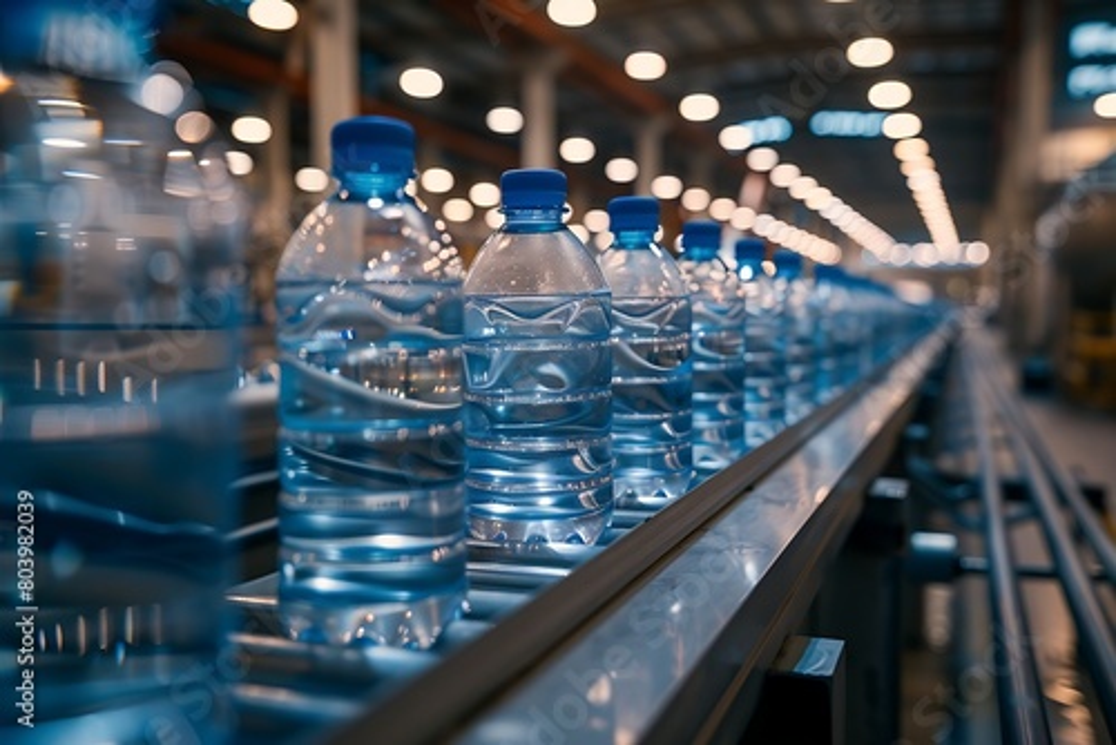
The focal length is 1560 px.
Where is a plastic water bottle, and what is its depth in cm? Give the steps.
Position in the image: (371, 407)
Opposite edges: (371, 117), (371, 639)
Size in the image = 639 - 117 = 522 px
True size ≈ 20.4 cm
Depth = focal length × true size / size in the image = 1560 × 20.4 / 522 = 61.0 cm
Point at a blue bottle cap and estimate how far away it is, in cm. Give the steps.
Position in the image: (373, 146)
Opposite edges: (331, 143), (414, 148)
Size in the image = √((414 - 331)² + (148 - 143)²) = 83 px
True size ≈ 3.0 cm
Depth = focal length × true size / size in the image = 1560 × 3.0 / 83 = 56.4 cm
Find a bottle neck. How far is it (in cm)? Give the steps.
Position in the image: (373, 186)
Opposite edges: (338, 177), (405, 188)
Size in the image = √((405 - 338)² + (188 - 177)²) = 68 px
True size ≈ 2.6 cm
Depth = focal length × true size / size in the image = 1560 × 2.6 / 68 = 59.6 cm
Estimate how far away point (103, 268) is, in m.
0.536
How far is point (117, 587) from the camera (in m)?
0.524
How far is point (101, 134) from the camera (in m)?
0.515
